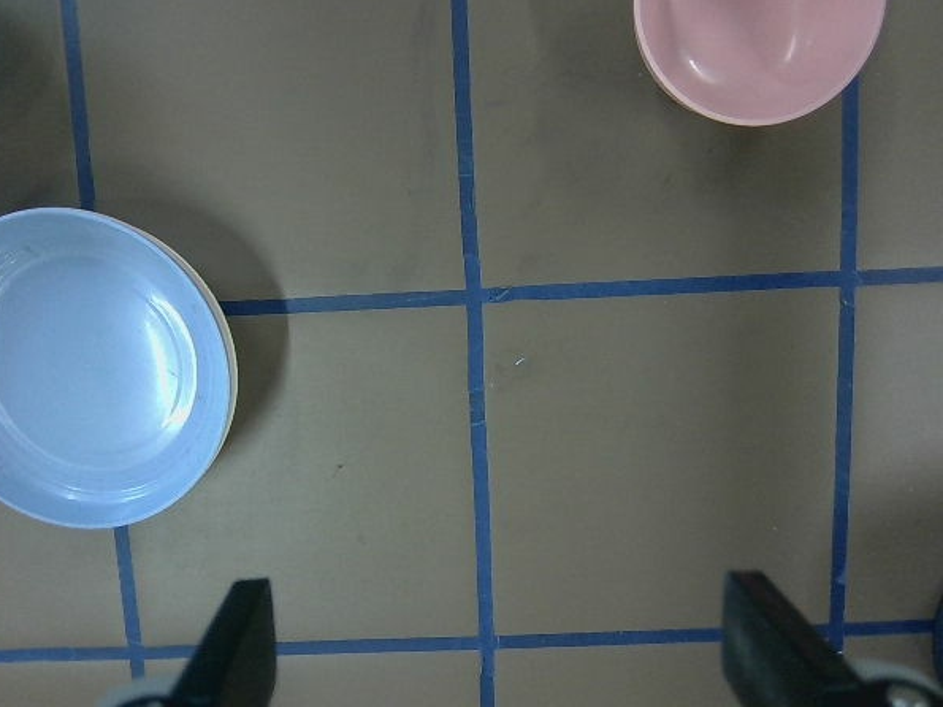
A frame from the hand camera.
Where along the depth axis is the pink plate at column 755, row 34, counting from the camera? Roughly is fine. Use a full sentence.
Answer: Seen from the camera, the pink plate at column 755, row 34 lies at a depth of 44 centimetres.
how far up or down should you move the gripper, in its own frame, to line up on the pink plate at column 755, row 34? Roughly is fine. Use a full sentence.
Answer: Relative to where the jaws point in the wrist view, the pink plate at column 755, row 34 is 20 centimetres up.
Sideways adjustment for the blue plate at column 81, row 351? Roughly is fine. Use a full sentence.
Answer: Taken left-right from the claw, the blue plate at column 81, row 351 is located 25 centimetres to the left.
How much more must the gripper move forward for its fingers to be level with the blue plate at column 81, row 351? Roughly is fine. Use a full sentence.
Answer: Along where the gripper points, the separation between its tips and the blue plate at column 81, row 351 is 32 centimetres.
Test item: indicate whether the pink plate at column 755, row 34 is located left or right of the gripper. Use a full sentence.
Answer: From the hand's current position, the pink plate at column 755, row 34 is to the right.
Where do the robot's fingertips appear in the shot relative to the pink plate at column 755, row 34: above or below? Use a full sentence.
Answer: In the shot, the robot's fingertips are below the pink plate at column 755, row 34.
